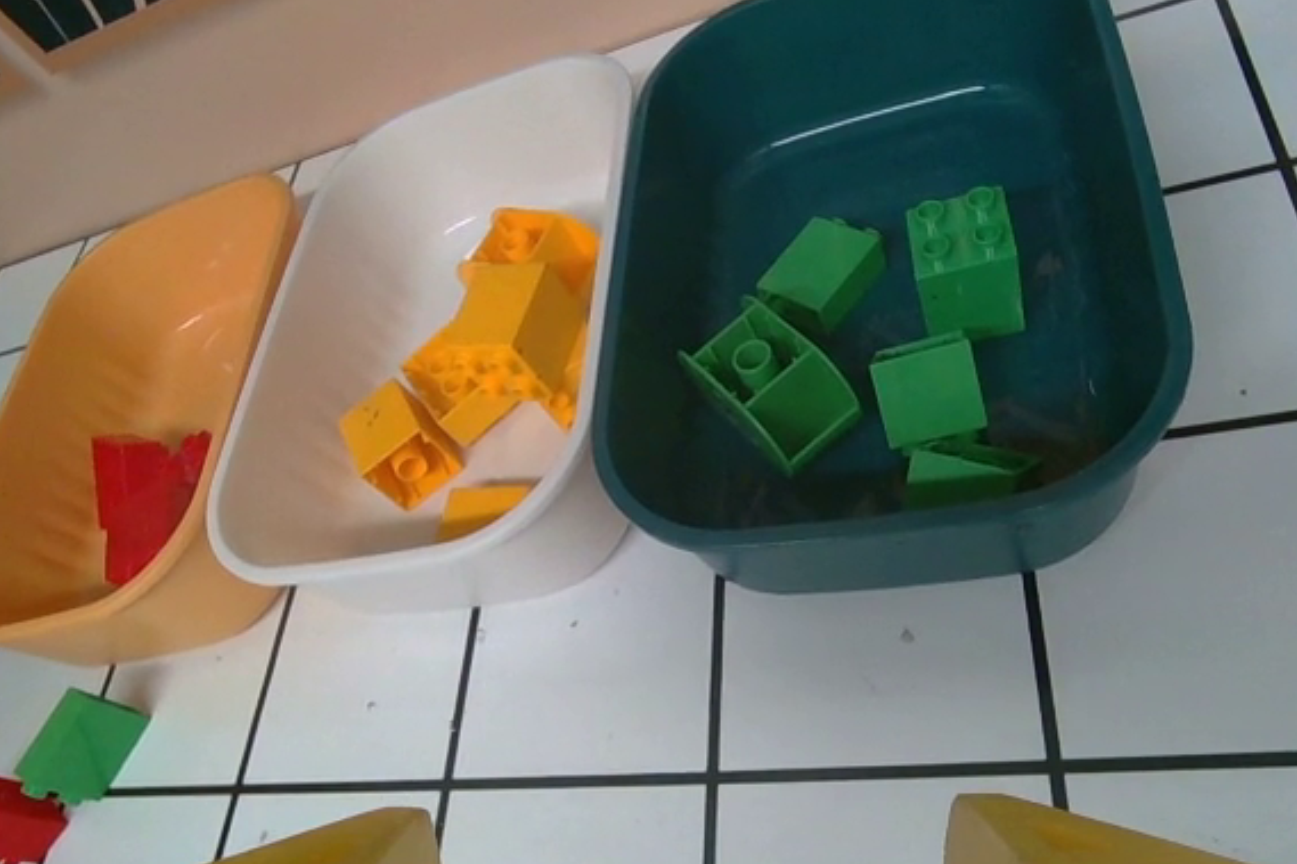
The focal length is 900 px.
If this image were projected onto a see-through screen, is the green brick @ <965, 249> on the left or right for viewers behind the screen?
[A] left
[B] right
A
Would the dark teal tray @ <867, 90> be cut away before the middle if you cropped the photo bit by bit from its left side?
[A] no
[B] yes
A
